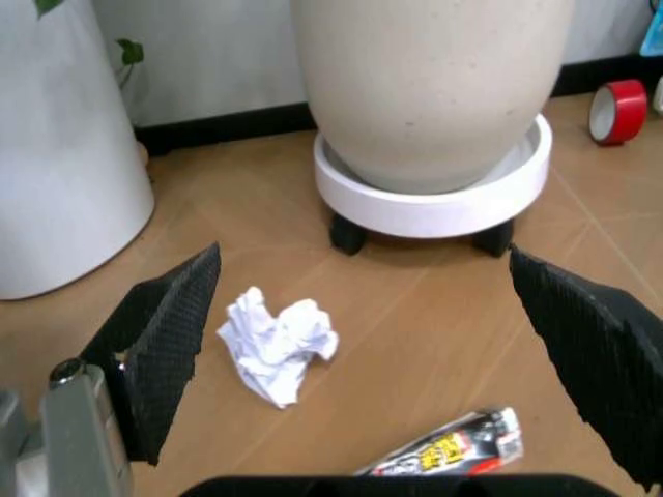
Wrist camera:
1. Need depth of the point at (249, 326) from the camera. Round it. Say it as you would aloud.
Forty centimetres
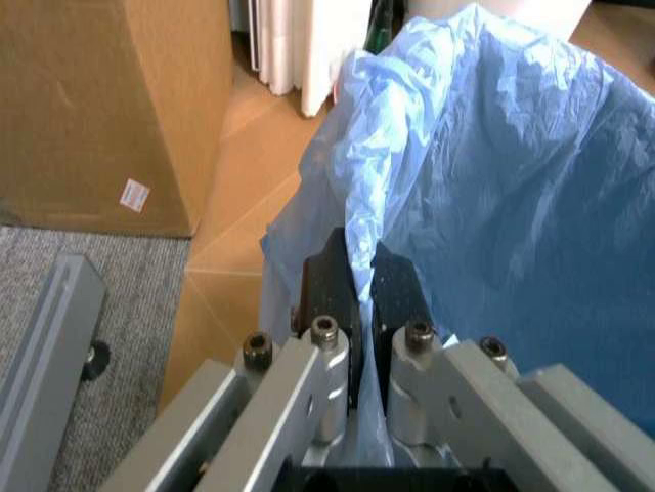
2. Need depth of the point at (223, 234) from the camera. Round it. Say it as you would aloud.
Fifty-three centimetres
